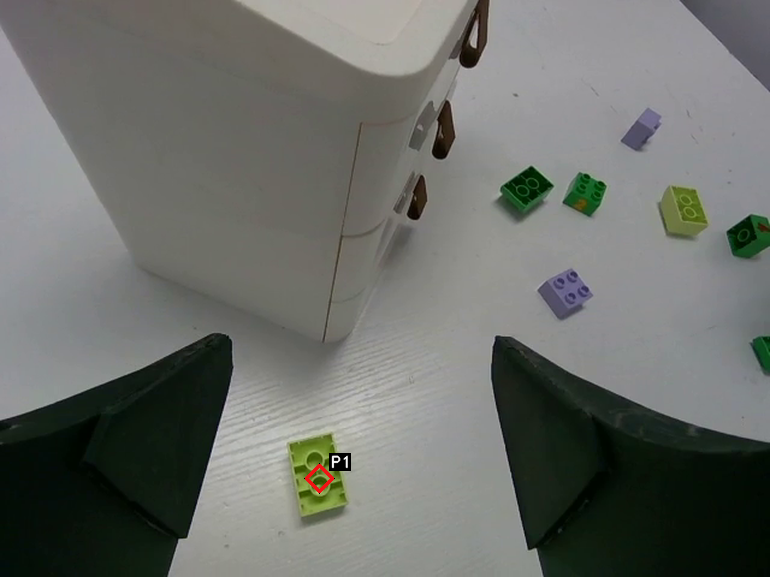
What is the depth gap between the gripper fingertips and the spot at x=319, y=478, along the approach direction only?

2.2 centimetres.

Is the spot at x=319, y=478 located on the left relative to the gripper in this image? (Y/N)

Y.

